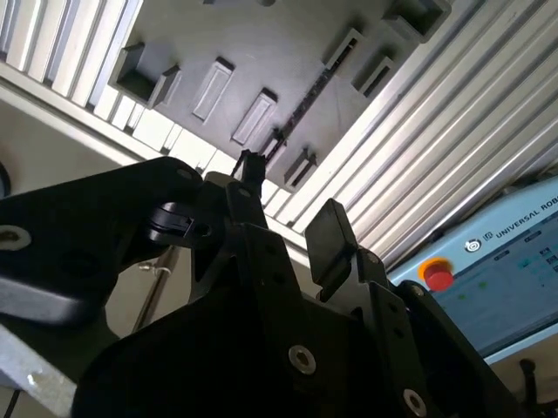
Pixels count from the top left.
1. What's the camera depth reading for the point at (544, 390)?
190.1 cm
2. Who's farther from the camera here, the point at (452, 210) or the point at (48, 62)?
the point at (452, 210)
3. Which one is more distant from the lens: the point at (326, 269) or the point at (458, 84)?
the point at (458, 84)
4. Depth estimate for the point at (273, 274), please.
8.1 cm
